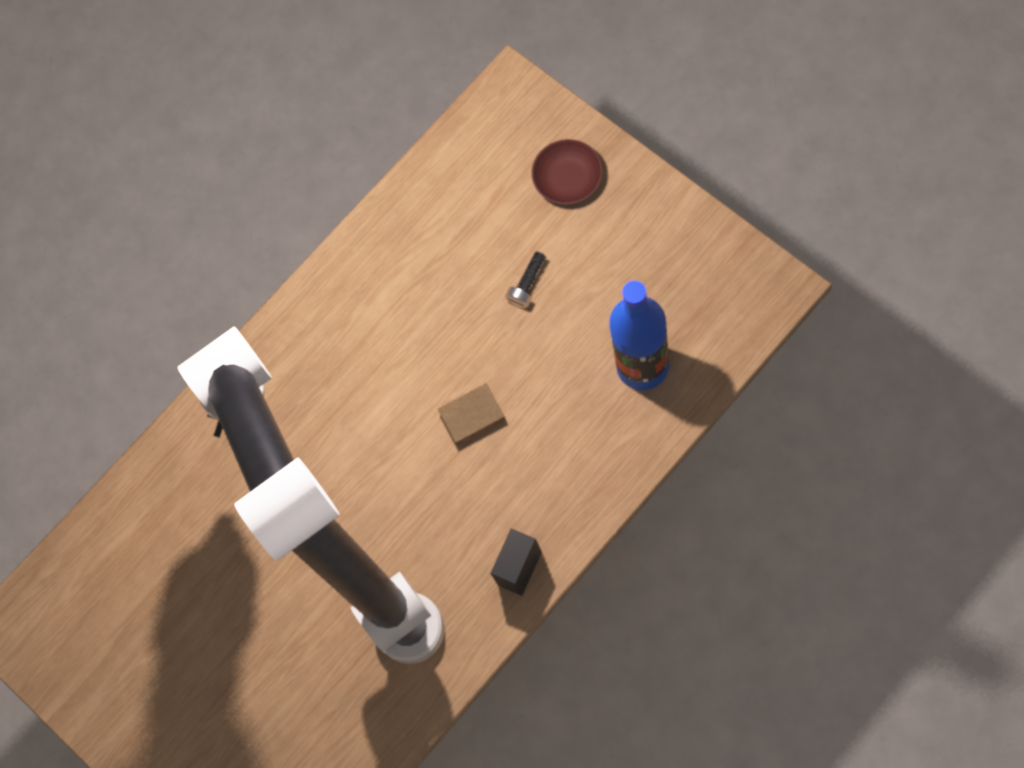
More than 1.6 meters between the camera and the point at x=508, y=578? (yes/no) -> yes
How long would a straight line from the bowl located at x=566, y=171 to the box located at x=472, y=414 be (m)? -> roughly 0.4 meters
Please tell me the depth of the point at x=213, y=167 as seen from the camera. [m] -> roughly 3.4 meters
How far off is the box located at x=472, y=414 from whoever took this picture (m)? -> roughly 2.3 meters
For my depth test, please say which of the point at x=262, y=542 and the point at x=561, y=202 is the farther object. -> the point at x=561, y=202
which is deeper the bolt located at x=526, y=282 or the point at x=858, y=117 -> the point at x=858, y=117
